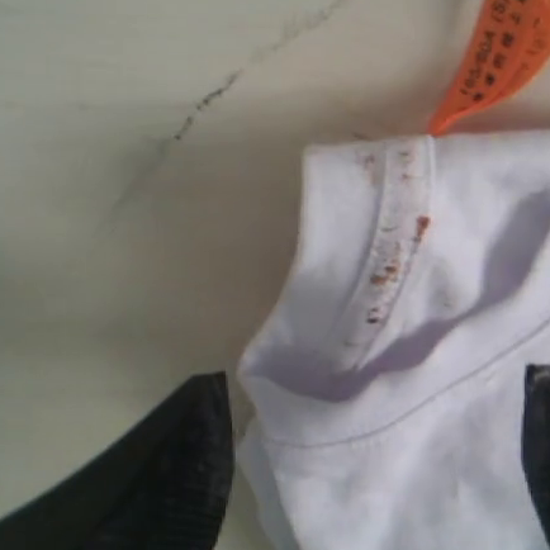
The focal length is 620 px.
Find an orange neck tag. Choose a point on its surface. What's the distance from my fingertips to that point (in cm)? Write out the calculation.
Where the fingertips would meet: at (376, 415), depth ≈ 12.0 cm
Orange neck tag: at (492, 52), depth ≈ 15.0 cm
Ahead = object depth - fingertip depth = 15.0 - 12.0 = 3.0 cm
Right of the fingertips ≈ 2.8 cm
Down from the fingertips ≈ -7.9 cm
Distance = √(ahead² + right² + down²) = √(3.0² + 2.8² + (-7.9)²) = 8.9 cm
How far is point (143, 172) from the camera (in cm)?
16.6
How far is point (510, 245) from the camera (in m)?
0.163
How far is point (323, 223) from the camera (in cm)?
15.6
